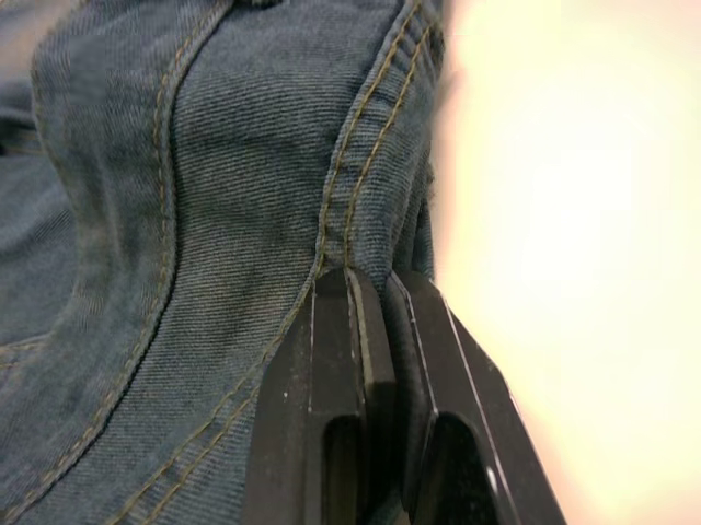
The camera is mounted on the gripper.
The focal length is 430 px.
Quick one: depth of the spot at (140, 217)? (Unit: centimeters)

Roughly 11 centimetres from the viewpoint.

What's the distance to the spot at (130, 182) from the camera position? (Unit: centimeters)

It's about 11 centimetres away.

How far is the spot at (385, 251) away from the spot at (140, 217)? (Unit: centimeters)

Estimated: 7 centimetres.

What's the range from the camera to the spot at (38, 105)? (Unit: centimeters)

It's 11 centimetres away.

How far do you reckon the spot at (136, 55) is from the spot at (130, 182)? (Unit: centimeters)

They're about 3 centimetres apart.

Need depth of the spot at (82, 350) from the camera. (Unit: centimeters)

Around 12 centimetres.

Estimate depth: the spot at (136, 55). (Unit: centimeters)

Around 11 centimetres.

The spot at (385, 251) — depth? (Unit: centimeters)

9 centimetres from the camera.

